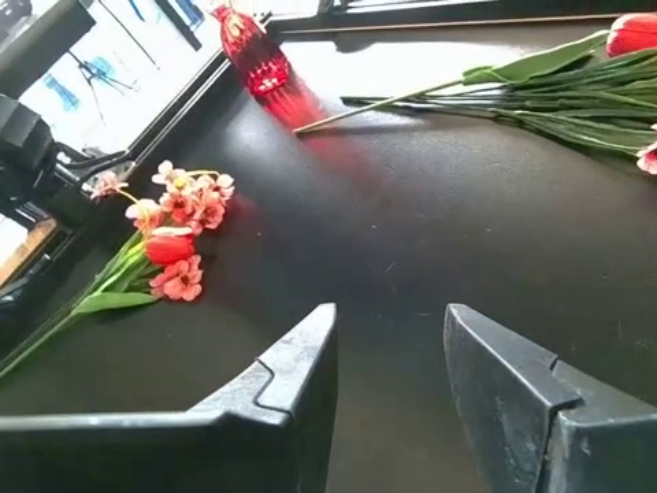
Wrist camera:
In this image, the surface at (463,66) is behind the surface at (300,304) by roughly 0.063 m.
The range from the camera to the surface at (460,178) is 0.327 m.
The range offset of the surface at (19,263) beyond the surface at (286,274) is 0.247 m.
